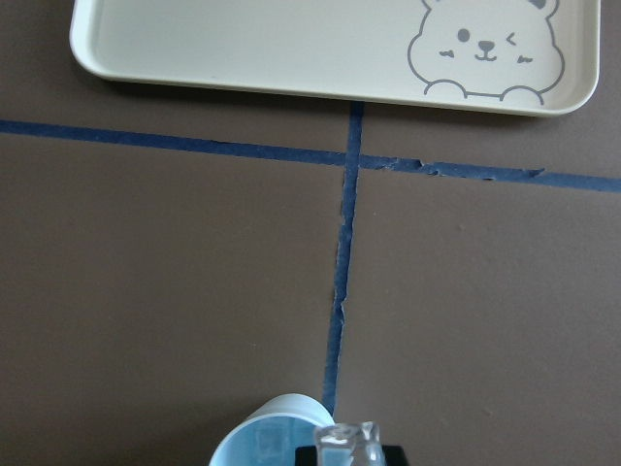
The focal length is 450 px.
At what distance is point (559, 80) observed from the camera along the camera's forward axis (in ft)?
1.064

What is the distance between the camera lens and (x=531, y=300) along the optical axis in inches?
12.20

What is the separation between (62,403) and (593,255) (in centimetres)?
38.4

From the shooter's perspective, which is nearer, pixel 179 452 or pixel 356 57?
pixel 179 452

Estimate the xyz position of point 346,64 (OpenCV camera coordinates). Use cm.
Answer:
(2.6, -12.3, 33.0)

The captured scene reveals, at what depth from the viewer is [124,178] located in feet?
1.079

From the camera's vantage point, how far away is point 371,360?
309 mm

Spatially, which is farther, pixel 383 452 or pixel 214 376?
pixel 214 376

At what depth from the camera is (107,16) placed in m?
0.342

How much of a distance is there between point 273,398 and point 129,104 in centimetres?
23.8

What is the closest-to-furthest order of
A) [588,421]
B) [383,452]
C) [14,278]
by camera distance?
[383,452] < [588,421] < [14,278]

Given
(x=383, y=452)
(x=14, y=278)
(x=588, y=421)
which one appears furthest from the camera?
(x=14, y=278)

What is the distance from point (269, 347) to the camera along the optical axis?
1.025 feet

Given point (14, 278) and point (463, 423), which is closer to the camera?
point (463, 423)

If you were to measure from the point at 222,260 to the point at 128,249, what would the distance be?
0.069m

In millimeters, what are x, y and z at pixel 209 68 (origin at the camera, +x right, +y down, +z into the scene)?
(-76, -121, 334)

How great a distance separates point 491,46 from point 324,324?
23.6cm

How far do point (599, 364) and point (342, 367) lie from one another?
6.88 inches

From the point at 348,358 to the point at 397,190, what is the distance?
0.403 ft

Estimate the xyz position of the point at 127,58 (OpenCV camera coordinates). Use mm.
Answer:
(-138, -130, 336)

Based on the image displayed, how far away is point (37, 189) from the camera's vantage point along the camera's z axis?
1.083 ft

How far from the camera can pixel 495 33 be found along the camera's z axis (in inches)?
12.99

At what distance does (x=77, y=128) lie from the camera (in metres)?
0.334
